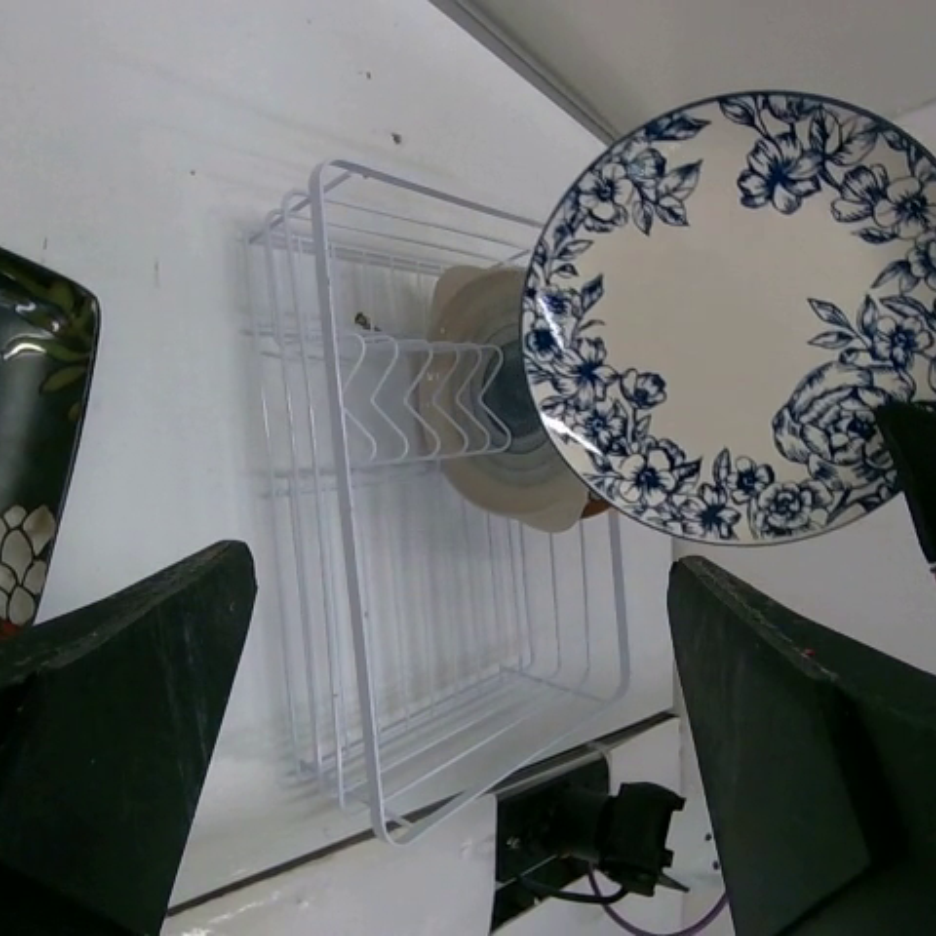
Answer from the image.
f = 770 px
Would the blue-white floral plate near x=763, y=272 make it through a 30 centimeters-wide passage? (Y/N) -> Y.
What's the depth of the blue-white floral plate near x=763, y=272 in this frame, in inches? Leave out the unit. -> 14.5
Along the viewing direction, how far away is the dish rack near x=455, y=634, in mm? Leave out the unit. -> 664
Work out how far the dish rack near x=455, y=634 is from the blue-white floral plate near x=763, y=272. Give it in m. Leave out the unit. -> 0.412
